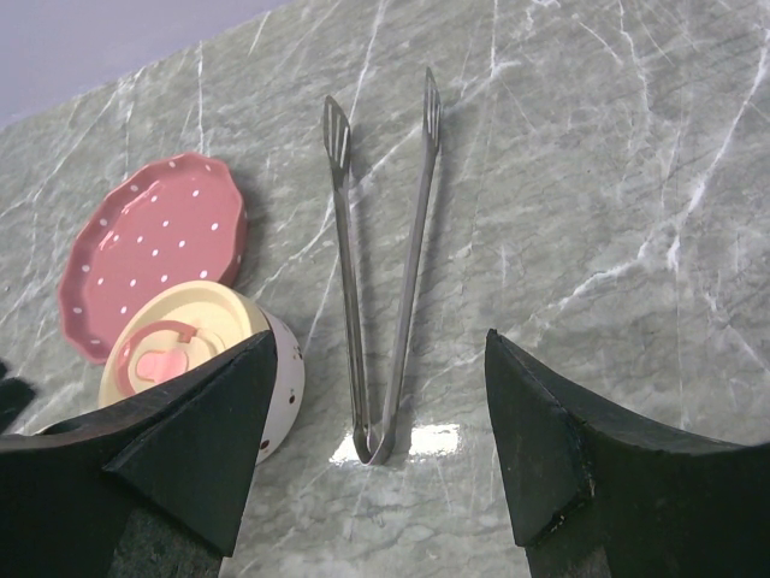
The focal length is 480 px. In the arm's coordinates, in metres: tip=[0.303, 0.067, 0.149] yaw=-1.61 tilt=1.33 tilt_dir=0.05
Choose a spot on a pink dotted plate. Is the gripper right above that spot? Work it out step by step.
Pink dotted plate: at (170, 228)
Going straight down, the gripper lands at: (481, 418)
Gap right in the picture ≈ -0.260 m
Gap up in the picture ≈ 0.177 m
Picture right, in the arm's axes = (cos(yaw), sin(yaw)) = (cos(-1.61), sin(-1.61)) = (-0.039, -0.999)
Picture up, in the arm's axes = (-sin(yaw), cos(yaw)) = (0.999, -0.039)
Move = gap right * picture right + gap up * picture up = -0.260 * (-0.039, -0.999) + 0.177 * (0.999, -0.039) = (0.187, 0.253) m
Target = tip + move = (0.303, 0.067) + (0.187, 0.253) = (0.490, 0.320) m
Length of the move = sqrt(0.187^2 + 0.253^2) = 0.315 m
Lined up (within 0.02 m)? 0.315 >= 0.02, so no
